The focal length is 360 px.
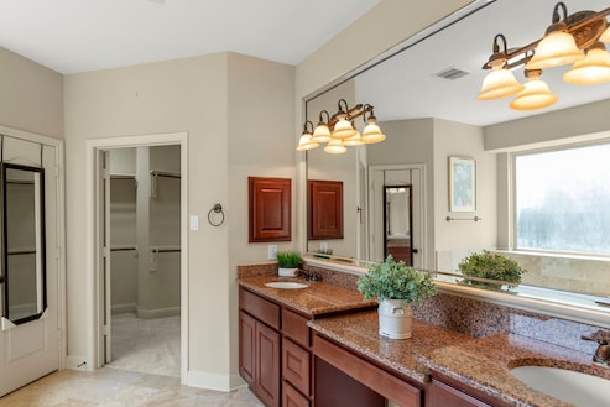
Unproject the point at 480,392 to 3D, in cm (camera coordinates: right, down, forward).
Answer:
(53, 57, 109)

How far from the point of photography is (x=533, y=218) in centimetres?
161

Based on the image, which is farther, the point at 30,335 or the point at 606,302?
the point at 30,335

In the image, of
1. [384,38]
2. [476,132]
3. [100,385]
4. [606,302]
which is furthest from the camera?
[100,385]

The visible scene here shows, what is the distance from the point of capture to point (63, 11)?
92.8 inches

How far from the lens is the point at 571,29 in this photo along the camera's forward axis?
1379mm

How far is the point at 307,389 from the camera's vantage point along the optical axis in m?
1.98

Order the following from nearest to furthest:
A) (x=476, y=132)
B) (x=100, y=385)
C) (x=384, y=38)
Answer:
(x=476, y=132), (x=384, y=38), (x=100, y=385)

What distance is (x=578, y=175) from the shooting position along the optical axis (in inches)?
57.3

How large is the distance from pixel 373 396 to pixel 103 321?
259cm

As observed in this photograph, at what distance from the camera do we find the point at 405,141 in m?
2.19

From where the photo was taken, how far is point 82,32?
262 centimetres

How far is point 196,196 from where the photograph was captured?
2.97 metres

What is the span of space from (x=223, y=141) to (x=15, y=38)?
68.3 inches

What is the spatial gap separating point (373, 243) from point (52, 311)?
2903 millimetres

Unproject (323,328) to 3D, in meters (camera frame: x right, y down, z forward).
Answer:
(0.09, 0.64, 1.80)

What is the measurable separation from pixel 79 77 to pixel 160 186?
5.97 feet

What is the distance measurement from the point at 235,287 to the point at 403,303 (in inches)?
66.3

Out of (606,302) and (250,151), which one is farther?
(250,151)

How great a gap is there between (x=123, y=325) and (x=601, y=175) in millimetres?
4860

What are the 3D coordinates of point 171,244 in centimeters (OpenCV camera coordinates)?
(-189, 58, 489)

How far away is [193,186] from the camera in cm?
298
